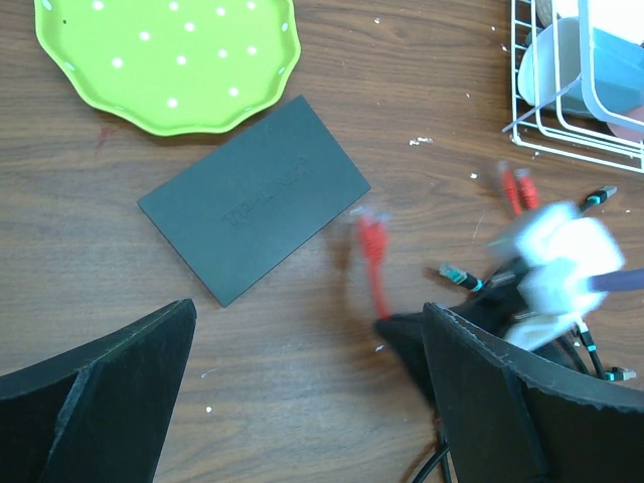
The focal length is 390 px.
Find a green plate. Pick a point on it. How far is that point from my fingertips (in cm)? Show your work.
Where the fingertips would meet: at (306, 309), depth ≈ 14.8 cm
Green plate: at (182, 65), depth ≈ 31.6 cm
Ahead = object depth - fingertip depth = 31.6 - 14.8 = 16.8 cm
Right of the fingertips ≈ -11.0 cm
Down from the fingertips ≈ -16.9 cm
Total distance = √(ahead² + right² + down²) = √(16.8² + (-11.0)² + (-16.9)²) = 26.2 cm
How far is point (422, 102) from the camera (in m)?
0.400
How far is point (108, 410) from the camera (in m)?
0.089
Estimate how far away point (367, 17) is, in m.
0.391
